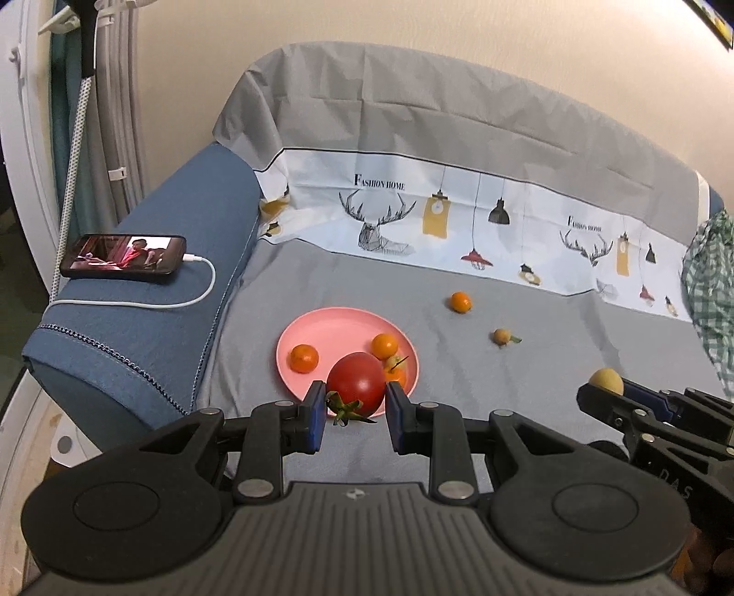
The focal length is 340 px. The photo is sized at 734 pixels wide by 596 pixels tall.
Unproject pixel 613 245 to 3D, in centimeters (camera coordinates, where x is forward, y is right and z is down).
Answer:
(78.3, 74.6, -18.0)

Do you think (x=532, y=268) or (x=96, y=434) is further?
(x=532, y=268)

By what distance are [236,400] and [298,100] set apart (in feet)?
2.106

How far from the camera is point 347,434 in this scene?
15.93 inches

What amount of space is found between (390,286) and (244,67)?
743mm

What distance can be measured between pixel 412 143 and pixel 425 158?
0.049 meters

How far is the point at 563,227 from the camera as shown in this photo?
810 mm

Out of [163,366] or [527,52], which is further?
[527,52]

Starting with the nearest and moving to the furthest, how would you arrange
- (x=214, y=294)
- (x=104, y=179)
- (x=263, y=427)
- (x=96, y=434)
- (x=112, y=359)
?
(x=263, y=427) < (x=112, y=359) < (x=96, y=434) < (x=214, y=294) < (x=104, y=179)

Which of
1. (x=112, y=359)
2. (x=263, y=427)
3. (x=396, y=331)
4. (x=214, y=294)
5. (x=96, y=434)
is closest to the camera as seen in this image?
(x=263, y=427)

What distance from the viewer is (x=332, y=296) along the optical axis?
0.598 metres

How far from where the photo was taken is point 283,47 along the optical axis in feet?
1.990

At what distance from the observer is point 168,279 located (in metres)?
0.347

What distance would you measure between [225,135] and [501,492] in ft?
2.788

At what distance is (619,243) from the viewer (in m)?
0.784

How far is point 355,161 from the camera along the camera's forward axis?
75.1cm

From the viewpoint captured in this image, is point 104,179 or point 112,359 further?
point 104,179

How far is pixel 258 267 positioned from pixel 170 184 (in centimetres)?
22.7

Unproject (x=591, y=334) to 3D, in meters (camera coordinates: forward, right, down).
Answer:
(0.612, 0.503, 0.059)

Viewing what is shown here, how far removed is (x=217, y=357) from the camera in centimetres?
42.5

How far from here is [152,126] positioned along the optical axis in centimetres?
83.1

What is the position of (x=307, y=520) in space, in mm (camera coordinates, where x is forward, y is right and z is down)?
(51, -9, 38)

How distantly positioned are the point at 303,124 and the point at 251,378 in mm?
567
